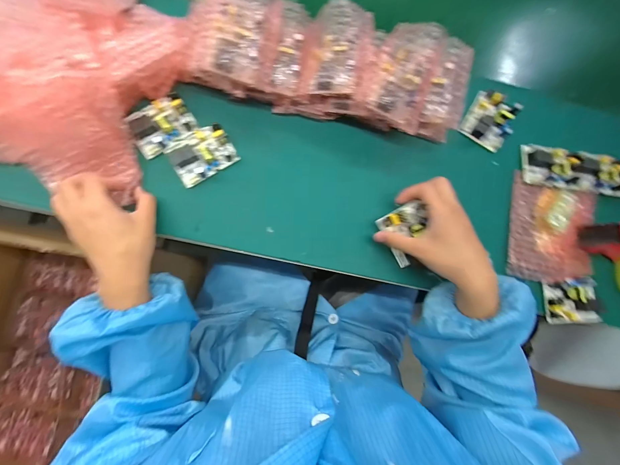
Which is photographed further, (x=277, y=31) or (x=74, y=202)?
(x=277, y=31)

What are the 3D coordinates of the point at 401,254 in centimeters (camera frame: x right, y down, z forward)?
(12.8, 3.1, 37.1)

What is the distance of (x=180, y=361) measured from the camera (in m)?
0.342

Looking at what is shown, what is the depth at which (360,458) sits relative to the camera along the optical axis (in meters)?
0.265

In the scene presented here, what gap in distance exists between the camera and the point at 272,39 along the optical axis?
0.343 meters

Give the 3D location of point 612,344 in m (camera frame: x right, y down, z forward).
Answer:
(0.617, 0.228, 0.541)

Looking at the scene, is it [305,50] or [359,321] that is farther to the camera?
[359,321]

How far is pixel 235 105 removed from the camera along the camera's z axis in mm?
379

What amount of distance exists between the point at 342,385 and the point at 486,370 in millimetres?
174

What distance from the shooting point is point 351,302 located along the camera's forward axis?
55.7 centimetres

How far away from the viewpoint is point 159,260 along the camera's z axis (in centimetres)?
50.2

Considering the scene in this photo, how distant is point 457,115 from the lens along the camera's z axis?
364mm

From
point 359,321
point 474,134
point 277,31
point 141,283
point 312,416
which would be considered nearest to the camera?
point 312,416

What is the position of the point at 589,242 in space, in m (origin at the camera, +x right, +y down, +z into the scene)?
(0.501, 0.019, 0.477)

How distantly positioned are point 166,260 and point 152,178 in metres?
0.205

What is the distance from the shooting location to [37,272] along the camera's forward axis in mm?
601

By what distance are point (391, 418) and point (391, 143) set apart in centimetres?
35.6

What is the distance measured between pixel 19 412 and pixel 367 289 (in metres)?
0.795

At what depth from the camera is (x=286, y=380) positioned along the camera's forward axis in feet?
1.007

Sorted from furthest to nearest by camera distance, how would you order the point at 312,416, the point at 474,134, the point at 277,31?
1. the point at 474,134
2. the point at 277,31
3. the point at 312,416

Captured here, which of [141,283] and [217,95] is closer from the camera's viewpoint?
[141,283]

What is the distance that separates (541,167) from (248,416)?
1.755 ft

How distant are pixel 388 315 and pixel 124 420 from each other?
18.35 inches
